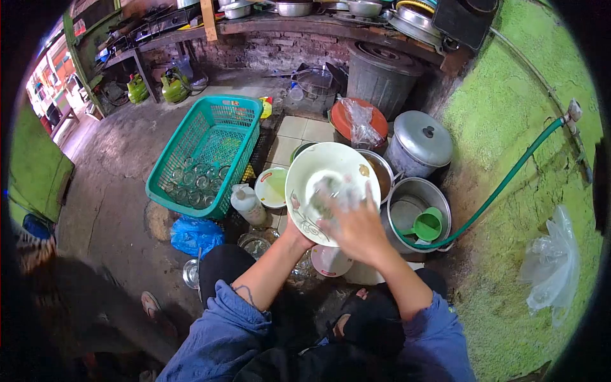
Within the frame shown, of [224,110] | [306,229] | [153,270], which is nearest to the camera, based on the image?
[306,229]

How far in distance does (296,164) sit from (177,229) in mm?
731

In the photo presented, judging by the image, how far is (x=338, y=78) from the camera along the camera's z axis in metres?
1.377

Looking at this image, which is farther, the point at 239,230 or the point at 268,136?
the point at 268,136

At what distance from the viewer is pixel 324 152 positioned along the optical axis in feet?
1.255

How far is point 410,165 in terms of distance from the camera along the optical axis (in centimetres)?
79.9

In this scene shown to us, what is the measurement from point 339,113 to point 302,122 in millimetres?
322

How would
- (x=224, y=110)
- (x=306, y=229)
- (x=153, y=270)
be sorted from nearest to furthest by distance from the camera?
(x=306, y=229) < (x=153, y=270) < (x=224, y=110)

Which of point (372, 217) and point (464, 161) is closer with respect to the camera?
point (372, 217)

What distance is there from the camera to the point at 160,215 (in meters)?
0.811

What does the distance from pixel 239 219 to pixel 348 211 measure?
0.670 m

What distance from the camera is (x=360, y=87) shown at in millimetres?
1036

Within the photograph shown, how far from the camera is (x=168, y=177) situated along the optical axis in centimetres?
78.9

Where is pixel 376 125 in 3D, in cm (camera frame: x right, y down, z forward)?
(36.2, -33.1, 98.3)

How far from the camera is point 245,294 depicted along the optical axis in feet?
0.970

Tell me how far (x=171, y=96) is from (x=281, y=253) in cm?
158.4

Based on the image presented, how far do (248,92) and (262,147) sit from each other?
52.3cm

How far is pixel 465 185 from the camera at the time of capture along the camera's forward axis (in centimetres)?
68.1

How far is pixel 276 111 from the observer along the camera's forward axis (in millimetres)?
1191

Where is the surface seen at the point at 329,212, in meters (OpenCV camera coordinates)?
(0.036, 0.048, 0.364)

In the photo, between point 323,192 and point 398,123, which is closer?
point 323,192

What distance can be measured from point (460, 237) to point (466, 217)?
0.288ft

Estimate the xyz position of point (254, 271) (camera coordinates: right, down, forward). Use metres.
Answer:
(-0.101, 0.156, 0.325)
